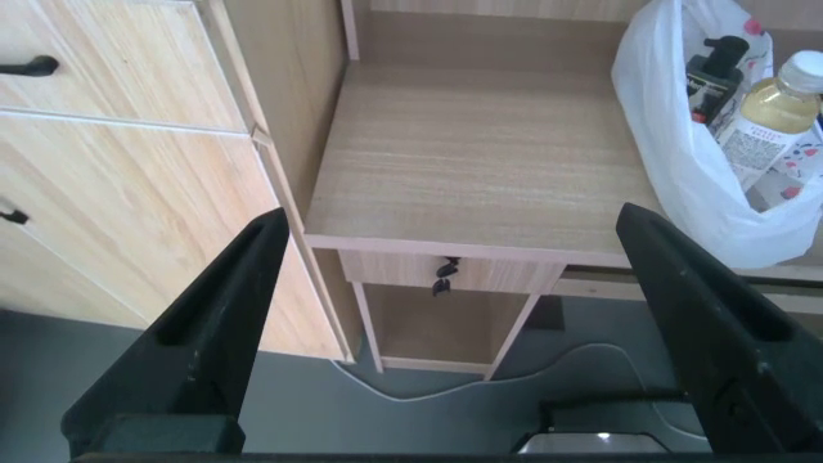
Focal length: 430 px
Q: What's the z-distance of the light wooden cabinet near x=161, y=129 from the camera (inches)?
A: approx. 17.0 in
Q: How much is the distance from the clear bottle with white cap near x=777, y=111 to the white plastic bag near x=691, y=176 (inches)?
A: approx. 4.1 in
